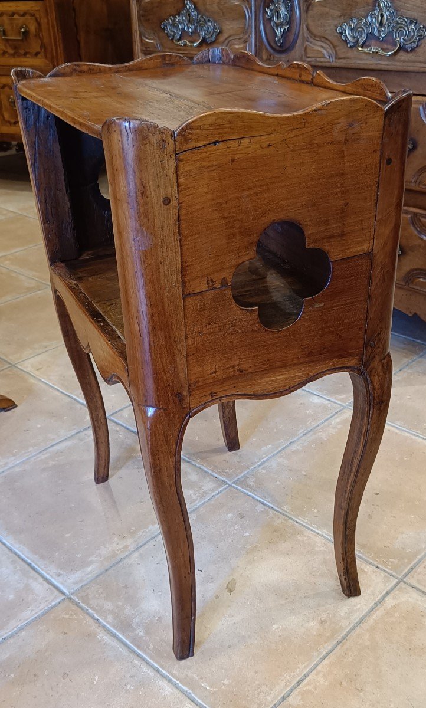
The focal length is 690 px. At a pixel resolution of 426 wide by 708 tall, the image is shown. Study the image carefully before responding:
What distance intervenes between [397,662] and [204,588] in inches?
14.5

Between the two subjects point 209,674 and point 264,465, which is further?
point 264,465

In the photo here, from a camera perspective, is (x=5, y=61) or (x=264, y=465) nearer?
(x=264, y=465)

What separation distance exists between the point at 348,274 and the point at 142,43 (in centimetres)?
179

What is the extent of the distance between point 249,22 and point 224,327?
56.9 inches

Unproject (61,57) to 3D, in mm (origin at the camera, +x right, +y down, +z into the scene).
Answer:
(-756, -1482, 3451)

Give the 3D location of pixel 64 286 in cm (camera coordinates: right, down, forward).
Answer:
(-27, -12, 125)

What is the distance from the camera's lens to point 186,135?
2.53 feet

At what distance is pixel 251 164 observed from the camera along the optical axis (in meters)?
0.83

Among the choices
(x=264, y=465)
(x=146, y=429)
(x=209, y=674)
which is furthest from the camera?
(x=264, y=465)

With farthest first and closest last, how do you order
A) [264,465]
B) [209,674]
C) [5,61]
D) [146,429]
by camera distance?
[5,61] > [264,465] > [209,674] > [146,429]

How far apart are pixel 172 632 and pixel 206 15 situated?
1775 millimetres

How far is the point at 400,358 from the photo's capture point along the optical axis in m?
2.08

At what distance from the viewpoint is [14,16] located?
3471 millimetres

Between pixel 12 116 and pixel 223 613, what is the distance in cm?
324

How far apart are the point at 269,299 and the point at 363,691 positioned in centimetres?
64

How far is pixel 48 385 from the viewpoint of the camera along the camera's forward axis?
203 centimetres

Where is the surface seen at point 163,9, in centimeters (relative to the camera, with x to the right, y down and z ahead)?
(-16, -113, 226)

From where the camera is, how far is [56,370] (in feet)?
6.90

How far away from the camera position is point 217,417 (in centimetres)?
184

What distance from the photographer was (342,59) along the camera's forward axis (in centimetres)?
184

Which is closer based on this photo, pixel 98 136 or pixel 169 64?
pixel 98 136

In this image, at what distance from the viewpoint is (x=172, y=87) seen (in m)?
1.12
